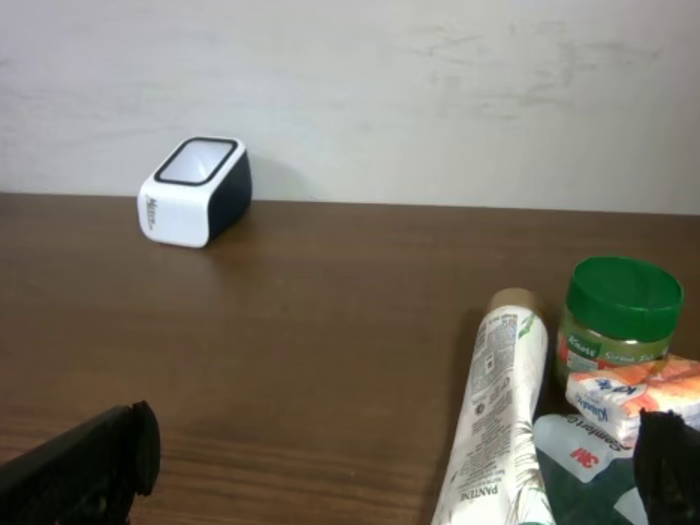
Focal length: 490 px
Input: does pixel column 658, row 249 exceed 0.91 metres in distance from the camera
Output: nope
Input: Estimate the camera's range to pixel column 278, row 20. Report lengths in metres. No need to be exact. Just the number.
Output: 0.55
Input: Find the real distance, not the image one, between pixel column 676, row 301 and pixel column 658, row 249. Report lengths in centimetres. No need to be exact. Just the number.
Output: 28
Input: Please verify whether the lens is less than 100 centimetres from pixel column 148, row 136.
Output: yep
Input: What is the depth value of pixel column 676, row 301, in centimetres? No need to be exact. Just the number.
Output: 27
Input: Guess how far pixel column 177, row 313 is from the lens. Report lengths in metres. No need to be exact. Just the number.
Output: 0.44
